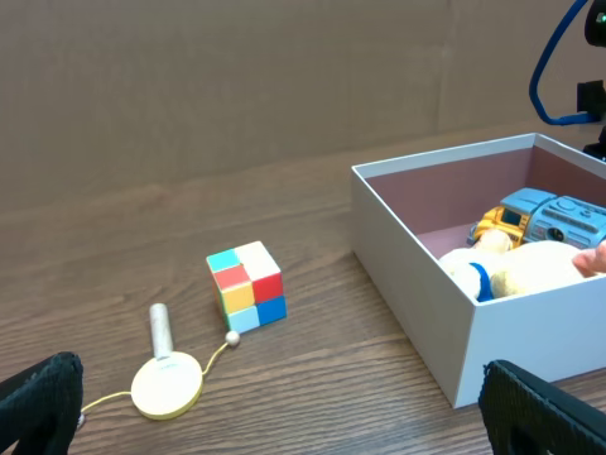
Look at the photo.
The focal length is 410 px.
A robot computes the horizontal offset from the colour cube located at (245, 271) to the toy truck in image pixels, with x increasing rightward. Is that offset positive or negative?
Positive
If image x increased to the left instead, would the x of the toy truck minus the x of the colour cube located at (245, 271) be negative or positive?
Negative
